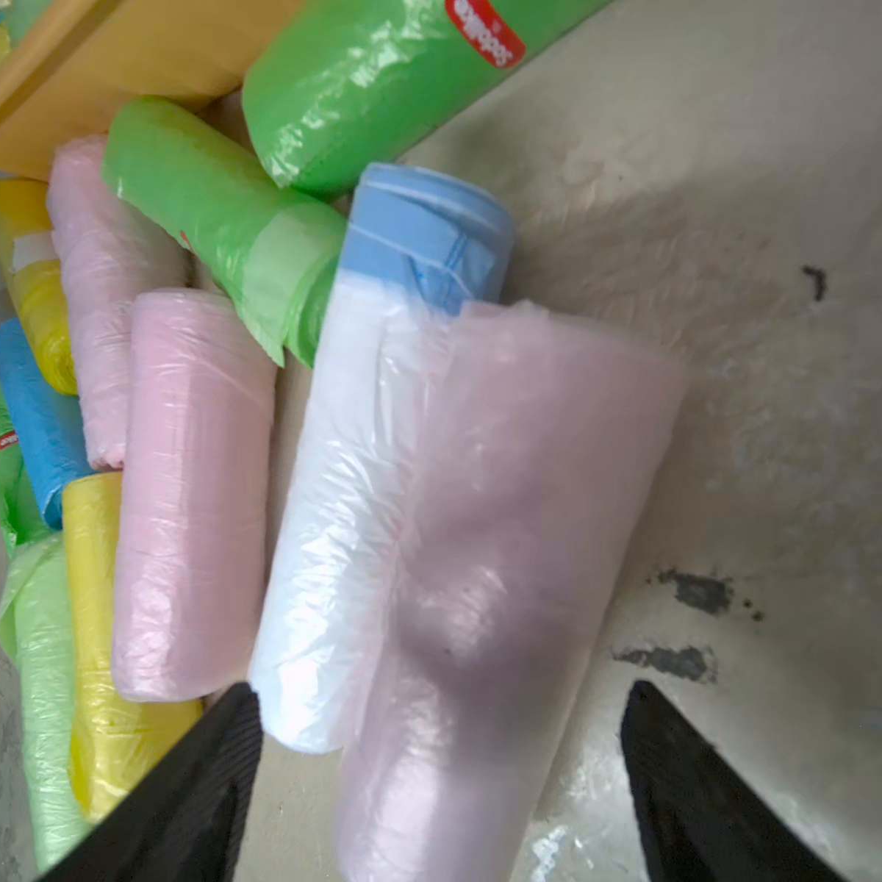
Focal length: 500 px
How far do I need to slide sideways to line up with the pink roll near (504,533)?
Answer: right by 12 millimeters
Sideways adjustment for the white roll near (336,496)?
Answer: left by 28 millimeters
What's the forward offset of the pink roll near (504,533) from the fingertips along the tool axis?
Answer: approx. 16 millimeters
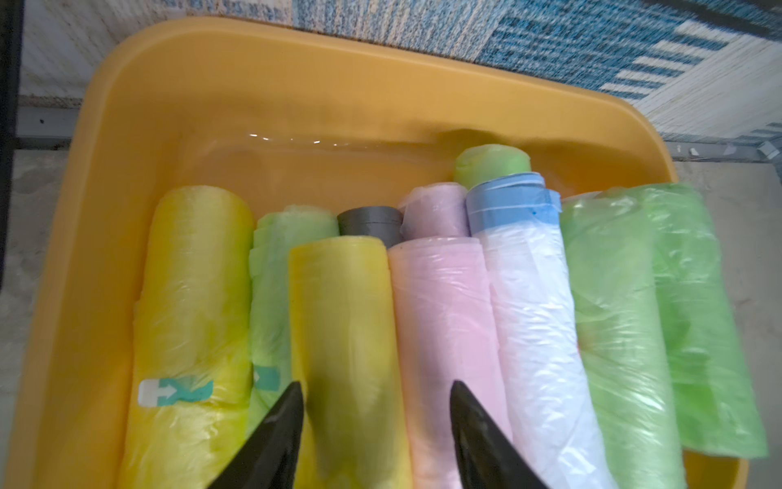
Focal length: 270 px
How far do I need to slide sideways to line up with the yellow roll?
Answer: left by 11 millimeters
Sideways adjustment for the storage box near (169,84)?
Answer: left by 100 millimeters
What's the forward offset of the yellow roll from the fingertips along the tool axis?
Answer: approx. 9 millimeters
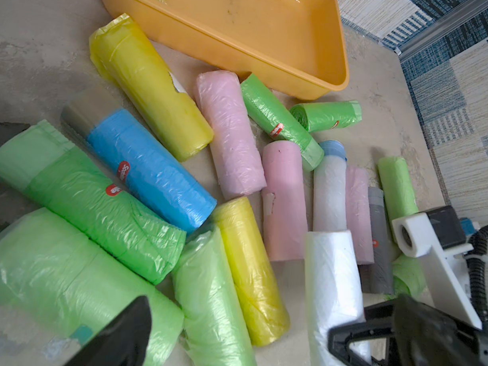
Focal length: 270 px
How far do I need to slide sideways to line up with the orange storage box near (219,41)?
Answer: left by 59 millimeters
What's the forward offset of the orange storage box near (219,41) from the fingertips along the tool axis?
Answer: approx. 247 millimeters
